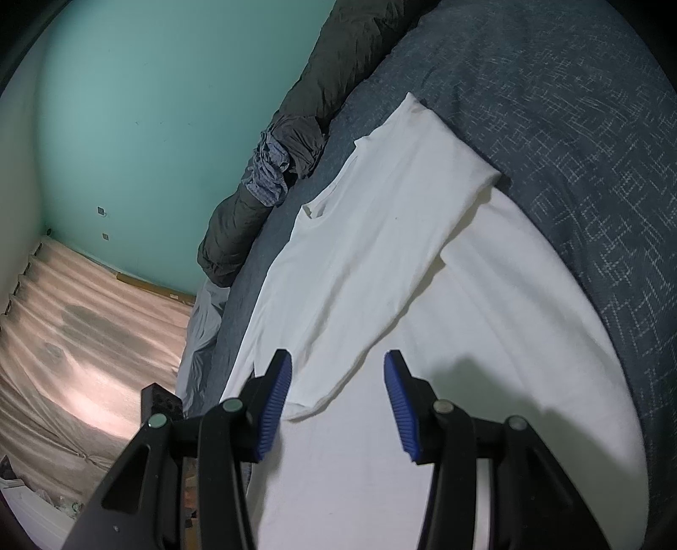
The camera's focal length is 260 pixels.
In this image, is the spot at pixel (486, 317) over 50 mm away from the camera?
yes
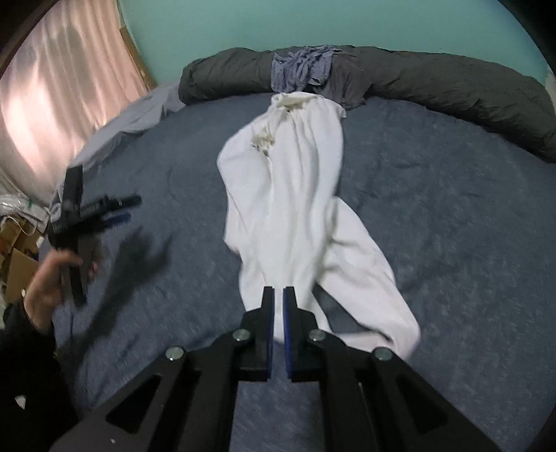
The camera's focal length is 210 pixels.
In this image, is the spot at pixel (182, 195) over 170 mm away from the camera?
yes
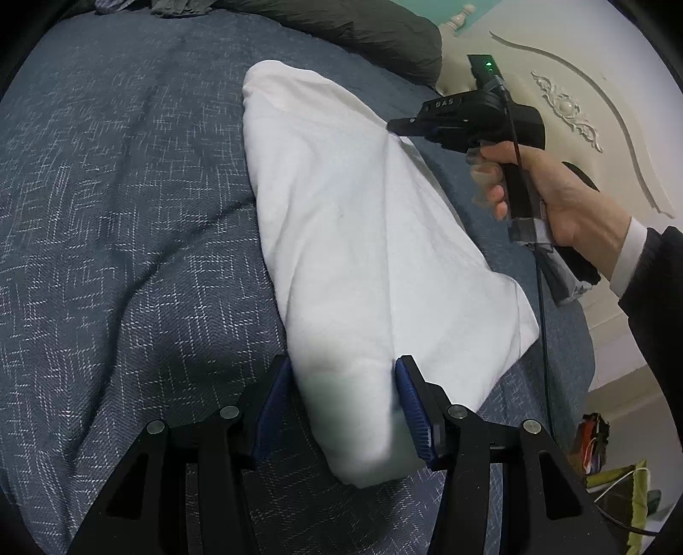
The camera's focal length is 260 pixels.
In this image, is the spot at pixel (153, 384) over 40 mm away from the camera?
yes
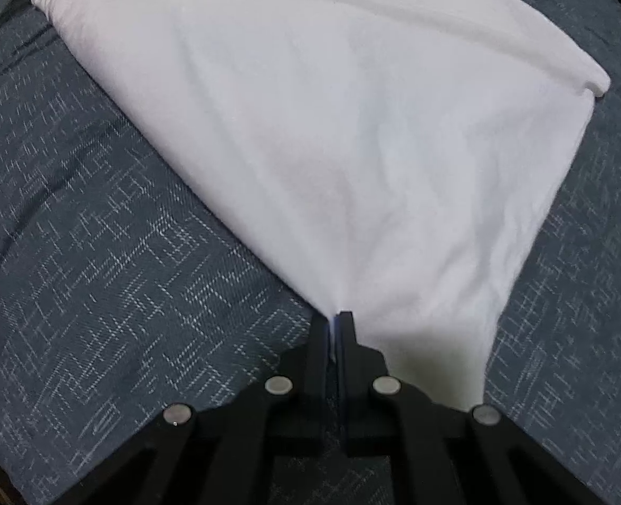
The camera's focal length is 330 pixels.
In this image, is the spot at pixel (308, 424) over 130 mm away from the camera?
no
